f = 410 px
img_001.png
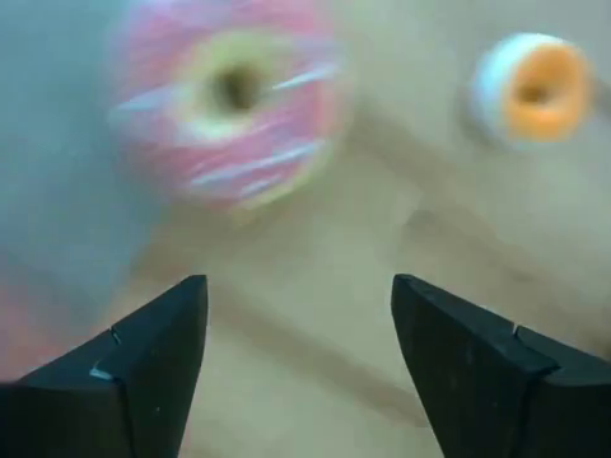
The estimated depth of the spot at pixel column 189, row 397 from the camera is 3.4 in.
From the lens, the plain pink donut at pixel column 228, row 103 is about 6.5 in away.
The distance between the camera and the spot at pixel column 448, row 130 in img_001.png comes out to 7.6 in.
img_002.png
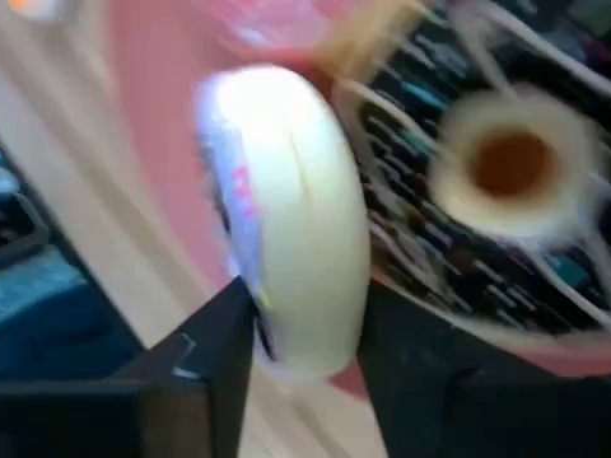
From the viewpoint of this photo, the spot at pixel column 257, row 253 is 3.3 in away.
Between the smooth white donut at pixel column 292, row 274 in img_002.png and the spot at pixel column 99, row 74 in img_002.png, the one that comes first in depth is the smooth white donut at pixel column 292, row 274 in img_002.png.
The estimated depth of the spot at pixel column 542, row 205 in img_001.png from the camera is 8.4 in.
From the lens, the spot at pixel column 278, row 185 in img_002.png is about 3.3 in away.
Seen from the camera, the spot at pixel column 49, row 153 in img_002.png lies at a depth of 10.2 in.
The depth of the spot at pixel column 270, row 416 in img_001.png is 7.7 in.
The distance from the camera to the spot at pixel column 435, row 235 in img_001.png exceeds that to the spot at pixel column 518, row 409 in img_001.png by 5.3 in.
